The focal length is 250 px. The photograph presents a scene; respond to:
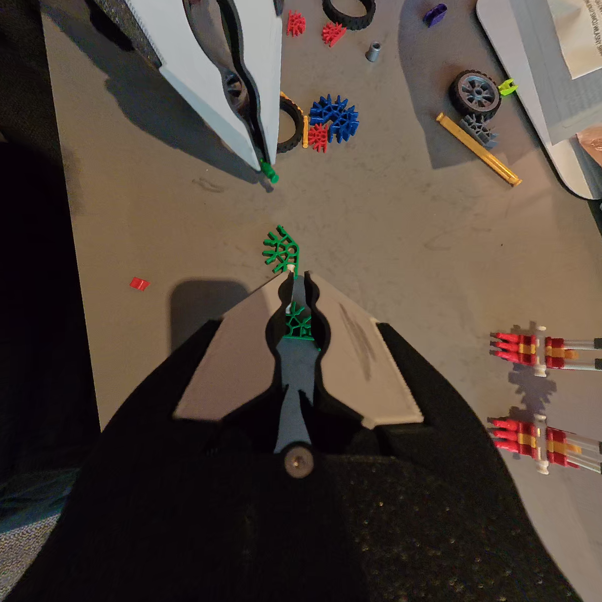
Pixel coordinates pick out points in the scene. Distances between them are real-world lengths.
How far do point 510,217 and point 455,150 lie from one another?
71 mm

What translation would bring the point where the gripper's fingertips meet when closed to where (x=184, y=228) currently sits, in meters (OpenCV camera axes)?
(-0.078, -0.033, 0.015)

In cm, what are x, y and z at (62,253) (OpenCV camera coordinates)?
(-19.3, -3.9, 20.4)

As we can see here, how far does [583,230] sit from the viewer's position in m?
0.212

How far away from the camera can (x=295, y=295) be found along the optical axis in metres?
0.170

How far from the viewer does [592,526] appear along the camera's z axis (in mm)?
167

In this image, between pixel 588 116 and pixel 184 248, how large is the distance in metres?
0.281

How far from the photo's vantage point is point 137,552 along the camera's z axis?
0.132ft

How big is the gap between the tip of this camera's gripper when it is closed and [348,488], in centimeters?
11.7

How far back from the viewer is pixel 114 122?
6.82 inches

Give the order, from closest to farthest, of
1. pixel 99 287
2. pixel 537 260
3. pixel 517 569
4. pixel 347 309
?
pixel 517 569
pixel 347 309
pixel 99 287
pixel 537 260

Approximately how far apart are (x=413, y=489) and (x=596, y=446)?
0.170m

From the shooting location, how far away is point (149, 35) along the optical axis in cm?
10.7

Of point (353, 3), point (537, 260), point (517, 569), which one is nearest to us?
point (517, 569)

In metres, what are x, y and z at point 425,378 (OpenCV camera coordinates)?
(0.037, 0.023, 0.075)

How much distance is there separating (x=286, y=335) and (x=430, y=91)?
9.53 inches

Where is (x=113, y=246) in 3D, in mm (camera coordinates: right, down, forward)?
(-118, -34, 159)

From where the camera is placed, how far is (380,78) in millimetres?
212

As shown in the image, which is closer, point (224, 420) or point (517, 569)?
point (517, 569)

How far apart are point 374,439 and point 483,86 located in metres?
0.309

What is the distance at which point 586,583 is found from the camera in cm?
15.9

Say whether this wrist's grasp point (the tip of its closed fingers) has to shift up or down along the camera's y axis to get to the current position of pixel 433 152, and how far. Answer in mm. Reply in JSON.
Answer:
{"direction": "up", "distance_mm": 106}

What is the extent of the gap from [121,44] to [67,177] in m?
0.111

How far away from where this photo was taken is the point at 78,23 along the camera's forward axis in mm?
182

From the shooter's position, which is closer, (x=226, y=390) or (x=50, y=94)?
(x=226, y=390)

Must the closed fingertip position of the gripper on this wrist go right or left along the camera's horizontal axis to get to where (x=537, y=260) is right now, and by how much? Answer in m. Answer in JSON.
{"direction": "right", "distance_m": 0.187}

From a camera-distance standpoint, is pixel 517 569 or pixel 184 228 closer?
pixel 517 569
